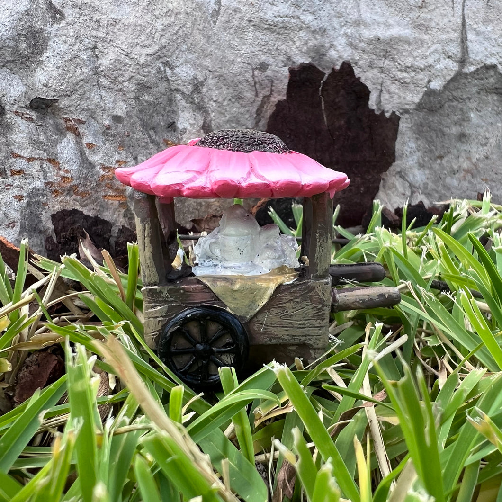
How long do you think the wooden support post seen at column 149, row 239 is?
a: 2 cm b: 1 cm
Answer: a: 2 cm
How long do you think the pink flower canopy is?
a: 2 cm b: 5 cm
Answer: b: 5 cm
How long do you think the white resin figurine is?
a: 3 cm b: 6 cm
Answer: a: 3 cm
